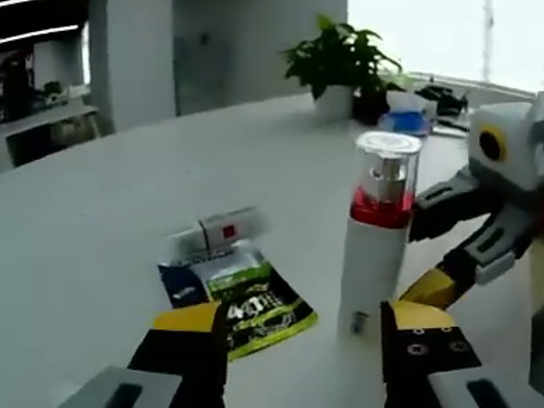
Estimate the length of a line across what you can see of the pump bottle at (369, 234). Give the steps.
Actual size: about 3.7 cm
Edges: (346, 232), (406, 239)
Size in the image = sqrt((406 - 346)^2 + (239 - 232)^2) = 60 px
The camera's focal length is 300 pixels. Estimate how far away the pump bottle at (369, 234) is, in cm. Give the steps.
Distance = focal length * actual size / size in the image = 300 * 3.7 / 60 = 18.5 cm
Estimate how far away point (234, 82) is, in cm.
294.3
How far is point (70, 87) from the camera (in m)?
3.671
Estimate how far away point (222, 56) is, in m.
2.913
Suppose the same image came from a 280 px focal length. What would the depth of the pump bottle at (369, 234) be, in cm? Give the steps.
Distance = focal length * actual size / size in the image = 280 * 3.7 / 60 = 17.3 cm
